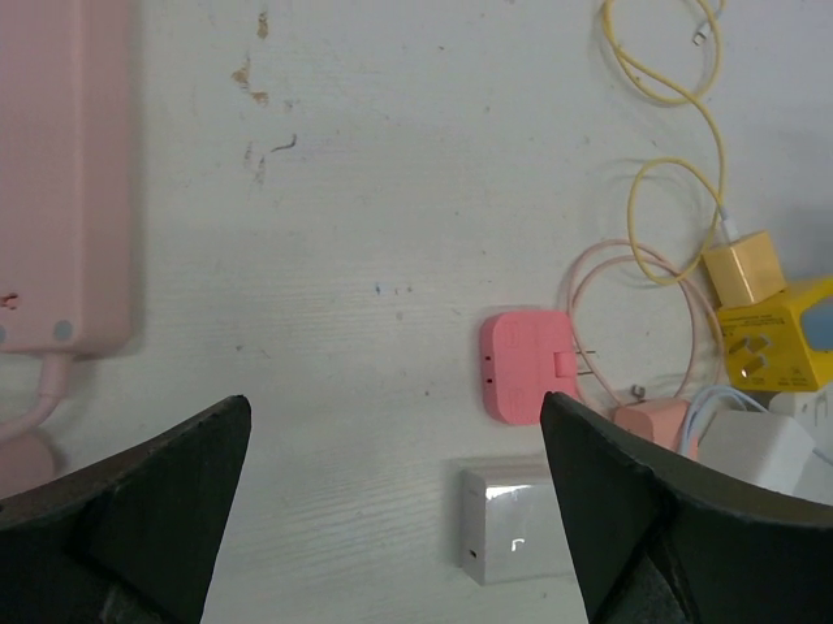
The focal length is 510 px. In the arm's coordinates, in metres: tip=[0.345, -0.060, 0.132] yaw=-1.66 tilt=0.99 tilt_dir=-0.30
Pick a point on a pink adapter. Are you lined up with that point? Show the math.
Pink adapter: at (527, 351)
Spot straight below the gripper: (331, 388)
Gap right in the picture: about 0.108 m
Gap up in the picture: about 0.021 m
Picture right, in the arm's axes = (cos(yaw), sin(yaw)) = (cos(-1.66), sin(-1.66)) = (-0.089, -0.996)
Picture up, in the arm's axes = (-sin(yaw), cos(yaw)) = (0.996, -0.089)
Move = gap right * picture right + gap up * picture up = 0.108 * (-0.089, -0.996) + 0.021 * (0.996, -0.089) = (0.011, -0.109) m
New position = tip + move = (0.345, -0.060) + (0.011, -0.109) = (0.356, -0.169) m
Distance to move = sqrt(0.011^2 + (-0.109)^2) = 0.110 m
Lined up (within 0.02 m)? 0.110 >= 0.02, so no
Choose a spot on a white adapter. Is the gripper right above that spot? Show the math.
White adapter: at (762, 449)
Spot straight below the gripper: (331, 388)
Gap right in the picture: about 0.253 m
Gap up in the picture: about -0.037 m
Picture right, in the arm's axes = (cos(yaw), sin(yaw)) = (cos(-1.66), sin(-1.66)) = (-0.089, -0.996)
Picture up, in the arm's axes = (-sin(yaw), cos(yaw)) = (0.996, -0.089)
Move = gap right * picture right + gap up * picture up = 0.253 * (-0.089, -0.996) + (-0.037) * (0.996, -0.089) = (-0.059, -0.249) m
New position = tip + move = (0.345, -0.060) + (-0.059, -0.249) = (0.286, -0.309) m
Distance to move = sqrt((-0.059)^2 + (-0.249)^2) = 0.256 m
Lined up (within 0.02 m)? 0.256 >= 0.02, so no
